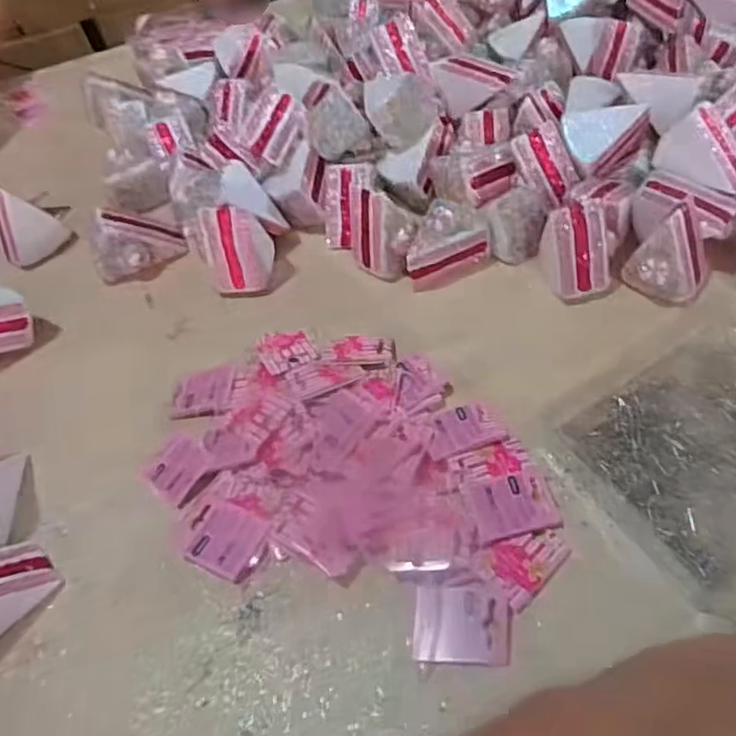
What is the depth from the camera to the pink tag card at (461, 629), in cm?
43.5
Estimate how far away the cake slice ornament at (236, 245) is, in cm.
64.2
